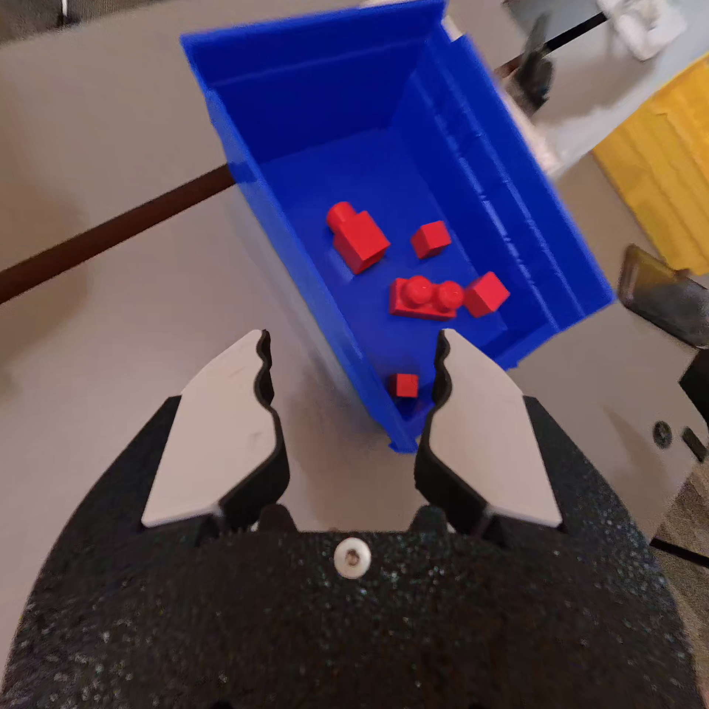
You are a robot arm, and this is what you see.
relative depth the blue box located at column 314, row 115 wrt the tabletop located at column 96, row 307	3.6 cm
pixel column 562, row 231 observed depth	24.5 cm
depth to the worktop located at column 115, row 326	23.3 cm
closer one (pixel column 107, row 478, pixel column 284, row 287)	Pixel column 107, row 478
